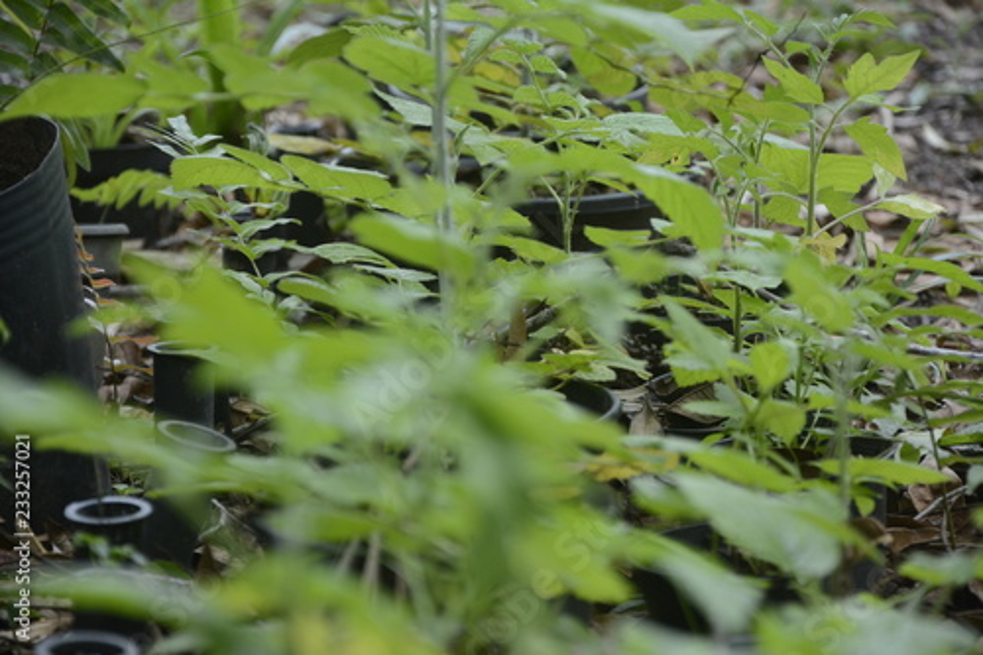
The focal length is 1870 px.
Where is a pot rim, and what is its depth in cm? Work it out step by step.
Pixel: (109, 520)
Endpoints: (65, 512), (152, 508)
Size in the image = sqrt((152 - 65)^2 + (512 - 508)^2) = 87 px
True size: about 6.2 cm
Distance = focal length * true size / size in the image = 1870 * 6.2 / 87 = 133.3 cm
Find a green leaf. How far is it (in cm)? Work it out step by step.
Pixel: (773, 524)
Endpoints: (677, 482), (840, 547)
Size in the image = sqrt((840 - 677)^2 + (547 - 482)^2) = 175 px
True size: about 10.5 cm
Distance = focal length * true size / size in the image = 1870 * 10.5 / 175 = 112.2 cm
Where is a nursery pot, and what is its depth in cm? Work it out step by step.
Pixel: (183, 506)
Endpoints: (170, 561), (195, 423)
Size in the image = sqrt((195 - 170)^2 + (561 - 423)^2) = 140 px
True size: about 10.7 cm
Distance = focal length * true size / size in the image = 1870 * 10.7 / 140 = 142.9 cm
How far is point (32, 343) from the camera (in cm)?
158.4
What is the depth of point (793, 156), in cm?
168.0
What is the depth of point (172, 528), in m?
1.430
